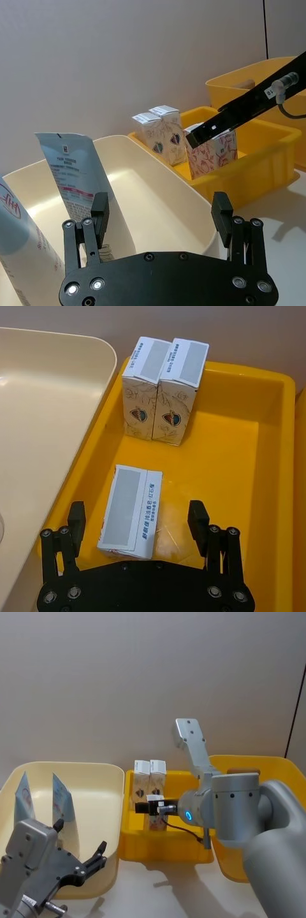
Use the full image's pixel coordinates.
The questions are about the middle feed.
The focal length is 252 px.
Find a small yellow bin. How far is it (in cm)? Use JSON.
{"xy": [249, 452], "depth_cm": 29.0}
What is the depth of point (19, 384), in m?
0.394
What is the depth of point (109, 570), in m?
0.119
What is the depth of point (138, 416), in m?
0.274
